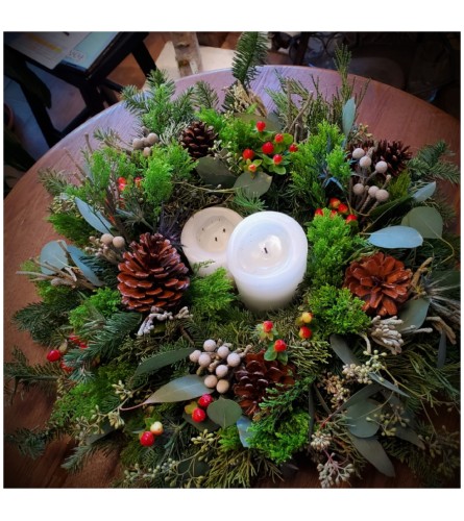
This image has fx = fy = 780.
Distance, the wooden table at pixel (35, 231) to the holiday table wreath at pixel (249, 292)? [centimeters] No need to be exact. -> 29
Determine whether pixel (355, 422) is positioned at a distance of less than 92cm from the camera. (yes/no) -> Yes.
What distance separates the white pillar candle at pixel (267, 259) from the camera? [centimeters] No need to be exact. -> 77
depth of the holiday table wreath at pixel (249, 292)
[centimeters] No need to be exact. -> 77
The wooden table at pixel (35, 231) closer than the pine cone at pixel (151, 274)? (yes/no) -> No.
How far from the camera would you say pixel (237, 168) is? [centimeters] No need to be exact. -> 83
